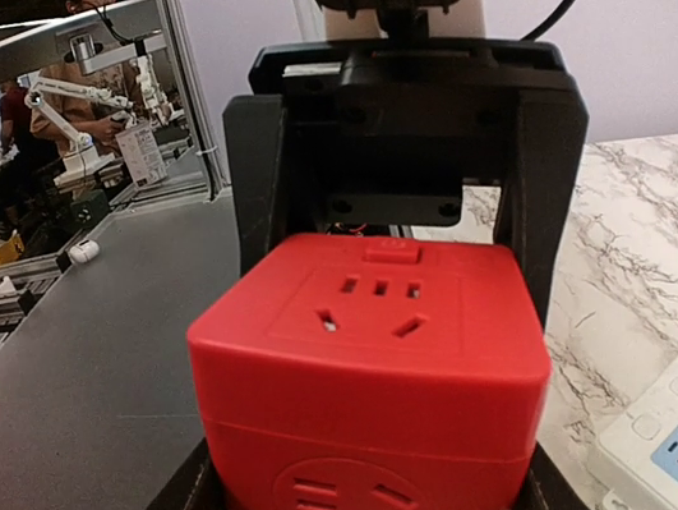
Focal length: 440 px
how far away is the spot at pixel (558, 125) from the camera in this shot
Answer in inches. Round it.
4 in.

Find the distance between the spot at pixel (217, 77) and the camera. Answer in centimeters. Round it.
68 cm.

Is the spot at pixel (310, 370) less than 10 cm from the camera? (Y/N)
Y.

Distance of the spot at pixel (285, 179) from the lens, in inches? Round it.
5 in.

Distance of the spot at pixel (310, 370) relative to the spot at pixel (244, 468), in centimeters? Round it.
3 cm.

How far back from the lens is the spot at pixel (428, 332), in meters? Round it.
0.07 m.

